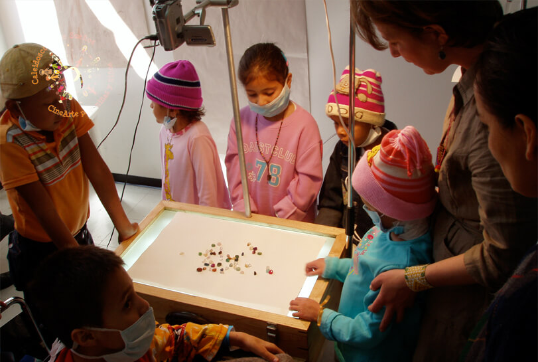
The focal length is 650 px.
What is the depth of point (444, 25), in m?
1.523
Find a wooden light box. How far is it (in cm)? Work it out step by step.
Location: (237, 281)
Edges: (122, 243), (339, 297)
Size in the image = √((339 − 122)² + (297 − 243)²) = 224 px
Physical size ≈ 72.5 cm
Distance = focal length × physical size / size in the image = 650 × 72.5 / 224 = 210.4 cm
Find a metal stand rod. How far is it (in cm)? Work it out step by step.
Location: (351, 136)
Edges: (349, 256), (351, 14)
Size in the image = √((351 − 349)² + (256 − 14)²) = 242 px
Physical size ≈ 75.0 cm
Distance = focal length × physical size / size in the image = 650 × 75.0 / 242 = 201.4 cm
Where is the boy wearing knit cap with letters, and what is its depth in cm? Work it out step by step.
Location: (363, 142)
Edges: (336, 226), (365, 70)
Size in the image = √((365 − 336)² + (226 − 70)²) = 159 px
Physical size ≈ 57.5 cm
Distance = focal length × physical size / size in the image = 650 × 57.5 / 159 = 235.1 cm
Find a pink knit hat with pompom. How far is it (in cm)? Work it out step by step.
Location: (398, 176)
Edges: (391, 131), (404, 220)
Size in the image = √((404 − 391)² + (220 − 131)²) = 90 px
Physical size ≈ 23.9 cm
Distance = focal length × physical size / size in the image = 650 × 23.9 / 90 = 172.6 cm
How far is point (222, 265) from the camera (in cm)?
211.3
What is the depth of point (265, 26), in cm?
330.6
